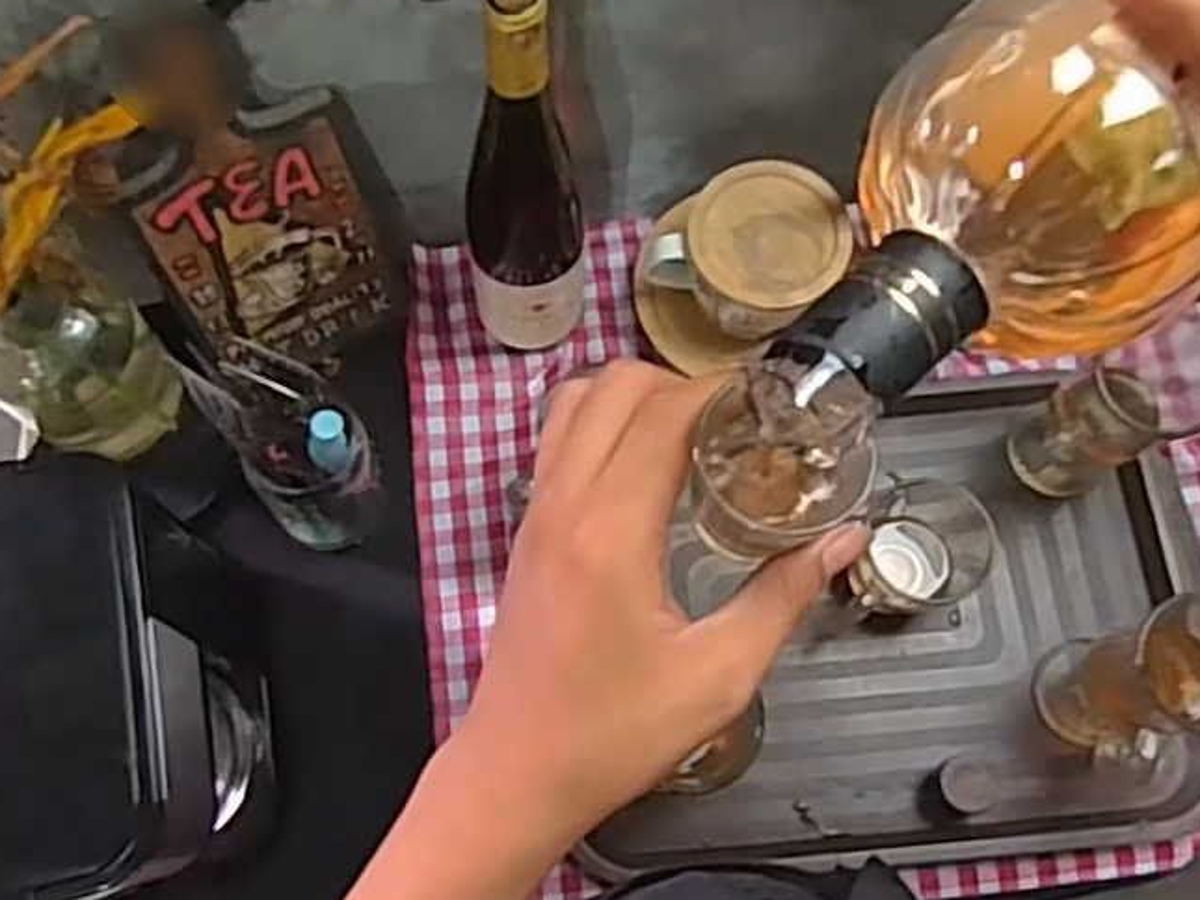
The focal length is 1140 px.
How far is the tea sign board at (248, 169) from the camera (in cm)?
69.4
